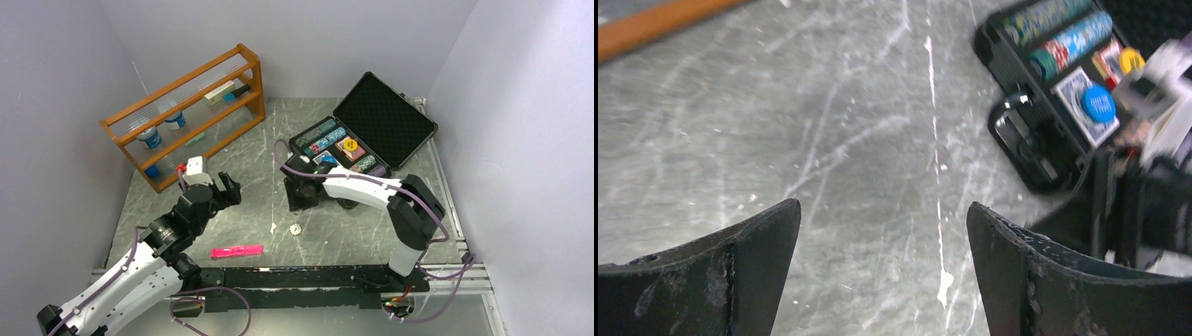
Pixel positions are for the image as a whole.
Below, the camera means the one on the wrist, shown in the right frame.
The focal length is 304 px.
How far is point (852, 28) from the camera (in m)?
0.357
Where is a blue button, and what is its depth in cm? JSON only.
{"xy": [1097, 103], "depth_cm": 36.4}
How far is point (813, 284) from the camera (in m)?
0.278
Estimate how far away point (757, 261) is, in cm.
10.2
